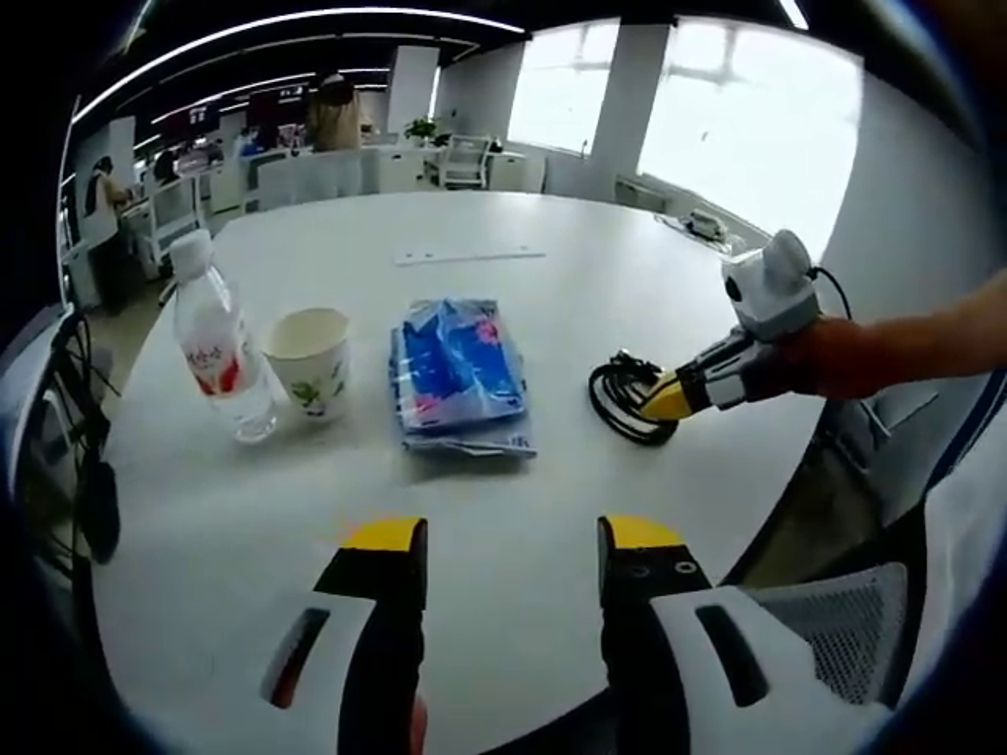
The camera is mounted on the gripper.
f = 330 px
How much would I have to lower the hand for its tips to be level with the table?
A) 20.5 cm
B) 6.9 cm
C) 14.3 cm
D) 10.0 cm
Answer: D)
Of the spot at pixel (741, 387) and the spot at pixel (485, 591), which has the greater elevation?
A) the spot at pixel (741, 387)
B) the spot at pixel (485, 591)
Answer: A)
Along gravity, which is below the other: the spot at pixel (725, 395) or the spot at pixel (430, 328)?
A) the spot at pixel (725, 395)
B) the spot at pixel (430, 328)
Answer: B)
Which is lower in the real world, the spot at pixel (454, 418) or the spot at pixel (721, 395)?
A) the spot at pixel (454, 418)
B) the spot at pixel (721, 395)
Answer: A)
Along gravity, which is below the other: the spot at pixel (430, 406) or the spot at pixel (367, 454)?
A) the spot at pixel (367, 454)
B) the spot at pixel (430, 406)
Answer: A)
